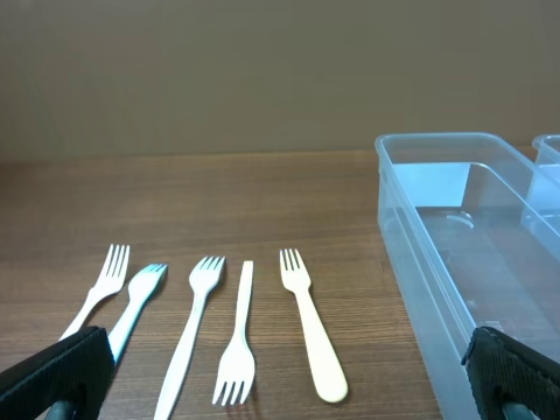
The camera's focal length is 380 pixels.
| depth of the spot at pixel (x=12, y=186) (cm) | 56.0 |
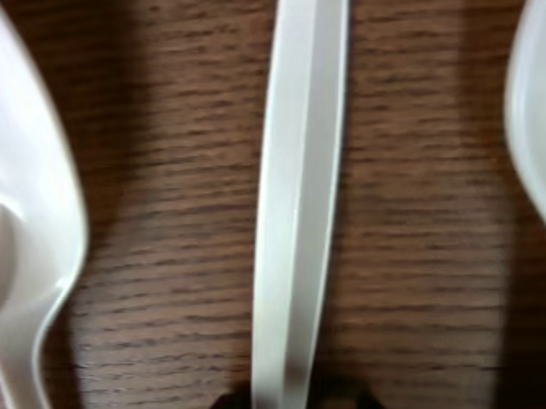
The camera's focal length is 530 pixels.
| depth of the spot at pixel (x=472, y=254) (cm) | 8.3 |
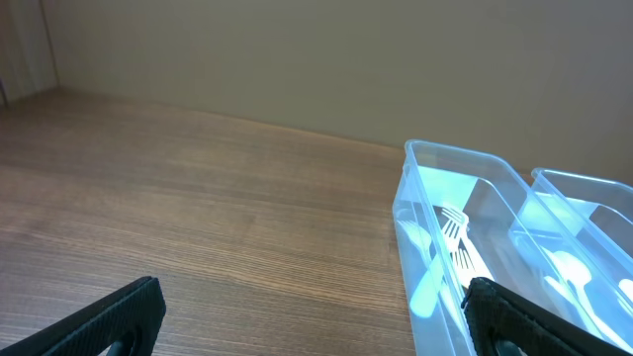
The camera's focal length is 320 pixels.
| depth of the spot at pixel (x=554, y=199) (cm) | 35.6 |
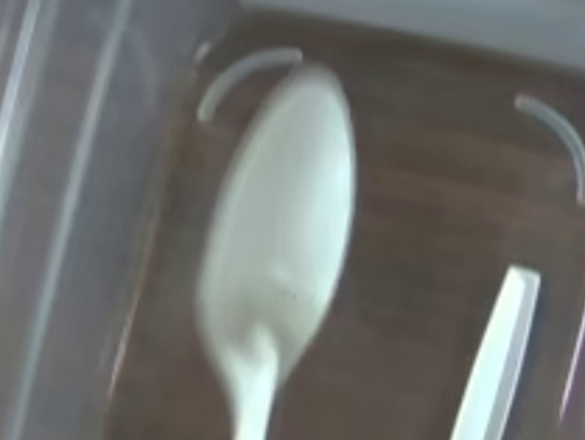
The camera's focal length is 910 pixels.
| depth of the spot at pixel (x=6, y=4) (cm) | 24.4 |
